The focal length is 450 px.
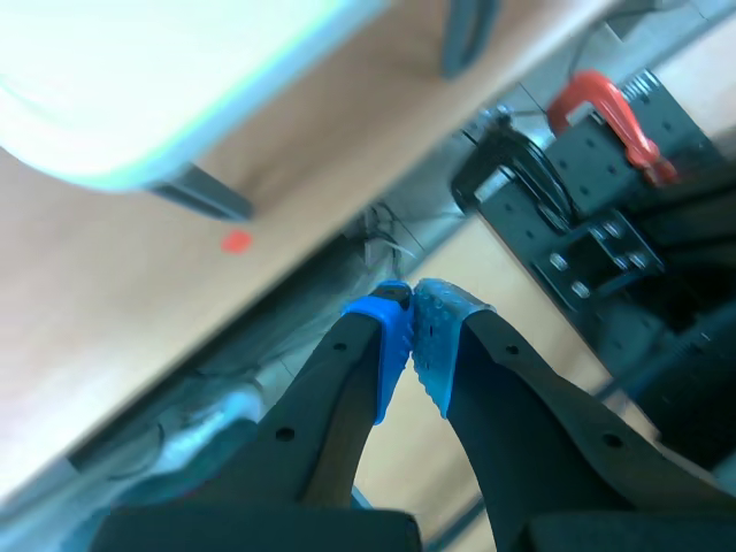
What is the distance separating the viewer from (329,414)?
74mm

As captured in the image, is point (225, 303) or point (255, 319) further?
point (255, 319)

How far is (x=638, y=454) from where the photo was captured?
0.064 metres

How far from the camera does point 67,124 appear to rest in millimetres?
193

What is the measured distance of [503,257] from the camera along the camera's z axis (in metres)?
0.393

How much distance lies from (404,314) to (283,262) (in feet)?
1.039

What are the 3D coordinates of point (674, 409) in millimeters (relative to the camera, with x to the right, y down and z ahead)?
(256, 105, 378)

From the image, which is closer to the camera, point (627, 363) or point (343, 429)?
point (343, 429)

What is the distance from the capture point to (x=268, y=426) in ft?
0.233

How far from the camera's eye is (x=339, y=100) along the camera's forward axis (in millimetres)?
416

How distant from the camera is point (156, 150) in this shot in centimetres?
20.0

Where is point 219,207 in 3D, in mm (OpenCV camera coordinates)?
(-114, -59, 338)

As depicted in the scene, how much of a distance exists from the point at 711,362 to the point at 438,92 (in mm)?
331

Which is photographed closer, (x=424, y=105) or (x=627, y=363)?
(x=627, y=363)

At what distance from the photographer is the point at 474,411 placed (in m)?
0.100

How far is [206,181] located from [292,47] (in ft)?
0.397

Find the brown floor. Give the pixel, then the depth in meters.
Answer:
(105,289), 0.427 meters

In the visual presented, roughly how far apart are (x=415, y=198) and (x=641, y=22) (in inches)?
26.24
